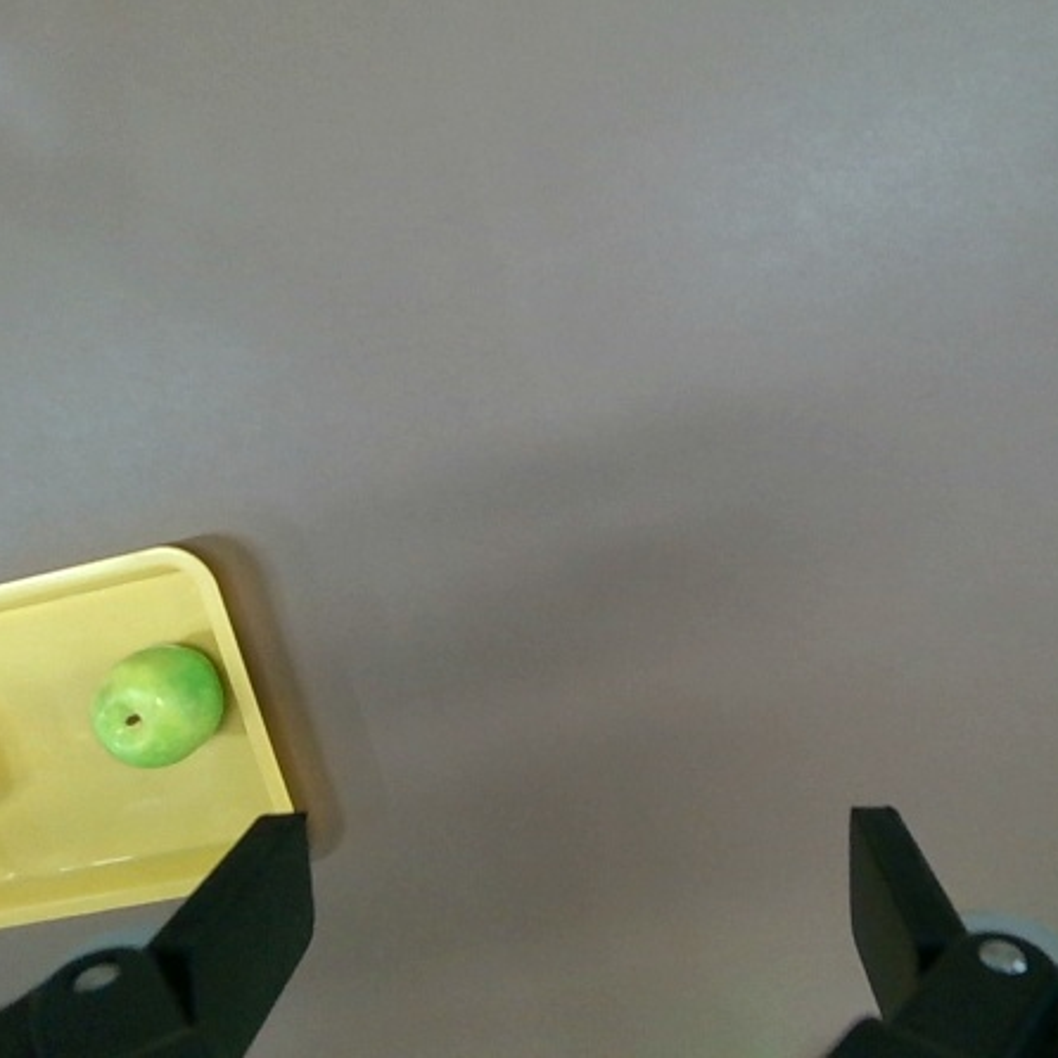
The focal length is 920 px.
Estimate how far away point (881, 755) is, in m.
0.636
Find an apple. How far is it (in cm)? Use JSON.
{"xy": [157, 708], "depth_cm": 61.5}
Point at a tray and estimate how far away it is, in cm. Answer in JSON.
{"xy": [69, 831], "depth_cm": 72.2}
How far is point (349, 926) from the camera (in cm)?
71.4
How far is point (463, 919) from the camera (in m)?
0.701
